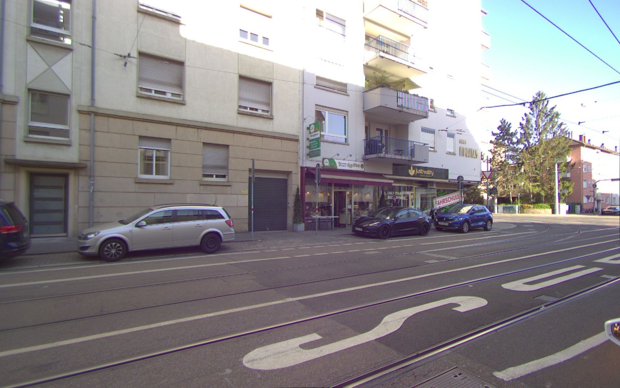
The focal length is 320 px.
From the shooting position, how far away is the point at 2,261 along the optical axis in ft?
26.8

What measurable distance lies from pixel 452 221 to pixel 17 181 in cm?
1907

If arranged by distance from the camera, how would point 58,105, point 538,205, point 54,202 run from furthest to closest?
point 538,205
point 58,105
point 54,202

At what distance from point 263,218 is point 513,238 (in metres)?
11.0

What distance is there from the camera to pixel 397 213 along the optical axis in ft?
57.1

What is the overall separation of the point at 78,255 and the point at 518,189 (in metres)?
74.4

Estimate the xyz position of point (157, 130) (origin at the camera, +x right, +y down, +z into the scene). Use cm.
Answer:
(-630, -259, 1297)

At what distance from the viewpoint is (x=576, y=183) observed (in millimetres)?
57746

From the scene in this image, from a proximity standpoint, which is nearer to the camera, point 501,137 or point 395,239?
point 395,239

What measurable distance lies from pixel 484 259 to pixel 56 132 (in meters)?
16.0

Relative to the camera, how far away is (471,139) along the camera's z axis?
84.5 ft

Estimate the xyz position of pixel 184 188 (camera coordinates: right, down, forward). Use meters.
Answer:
(-5.43, -0.33, 13.54)

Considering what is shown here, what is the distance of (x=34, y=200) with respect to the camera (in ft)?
36.9

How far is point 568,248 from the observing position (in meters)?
10.0

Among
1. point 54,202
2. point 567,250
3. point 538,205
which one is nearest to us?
point 567,250

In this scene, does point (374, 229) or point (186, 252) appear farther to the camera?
point (374, 229)

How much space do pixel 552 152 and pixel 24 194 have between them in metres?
65.0

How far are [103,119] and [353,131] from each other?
40.7 ft

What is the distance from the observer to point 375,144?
18218 mm

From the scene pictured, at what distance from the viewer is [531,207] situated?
176 ft

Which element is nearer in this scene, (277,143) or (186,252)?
(186,252)

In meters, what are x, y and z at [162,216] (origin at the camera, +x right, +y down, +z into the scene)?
(-5.08, 0.65, 10.76)

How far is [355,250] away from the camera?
9763mm
